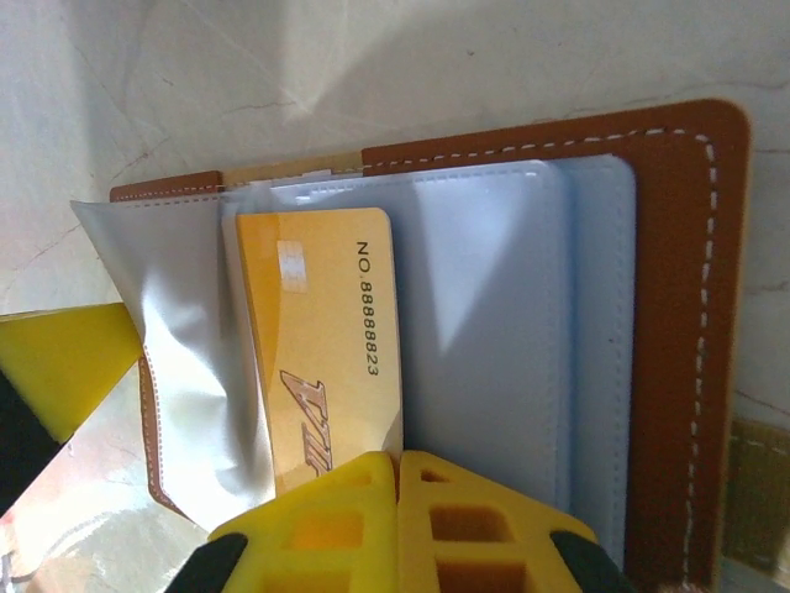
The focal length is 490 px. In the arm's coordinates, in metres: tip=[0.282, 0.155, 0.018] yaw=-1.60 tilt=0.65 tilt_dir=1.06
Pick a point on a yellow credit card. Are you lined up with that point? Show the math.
Yellow credit card: pixel (321, 346)
Going straight down, the gripper lands at: (422, 461)
Gap right in the image ≈ -0.016 m
Gap up in the image ≈ 0.025 m
Image right, in the arm's axes = (cos(yaw), sin(yaw)) = (cos(-1.60), sin(-1.60)) = (-0.029, -1.000)
Image up, in the arm's axes = (-sin(yaw), cos(yaw)) = (1.000, -0.029)
Move = gap right × image right + gap up × image up = -0.016 × (-0.029, -1.000) + 0.025 × (1.000, -0.029) = (0.025, 0.015) m
Target = tip + move = (0.282, 0.155) + (0.025, 0.015) = (0.307, 0.170) m
Length of the move = √(0.025² + 0.015²) = 0.029 m
Lined up (within 0.02 m)? 0.029 ≥ 0.02, so no
